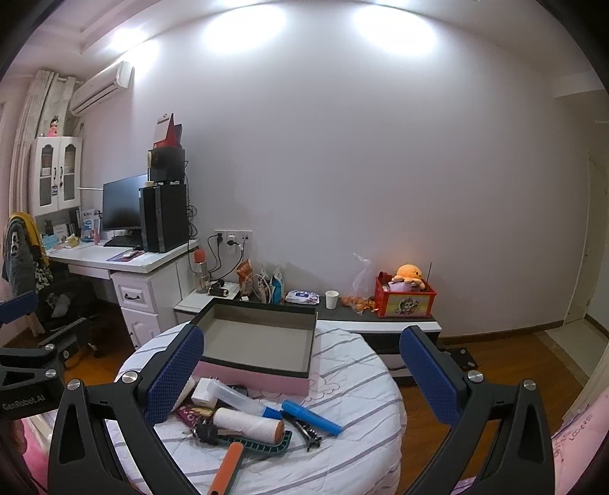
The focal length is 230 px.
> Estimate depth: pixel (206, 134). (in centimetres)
The camera is 121.4cm from pixel (206, 134).
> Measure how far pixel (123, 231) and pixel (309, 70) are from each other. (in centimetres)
About 170.4cm.
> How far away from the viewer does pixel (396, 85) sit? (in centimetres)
I'd estimate 101.9cm.
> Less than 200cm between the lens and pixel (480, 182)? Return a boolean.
true
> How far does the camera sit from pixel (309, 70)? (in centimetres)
It's 105.0cm away.
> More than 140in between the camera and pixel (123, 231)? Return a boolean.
false
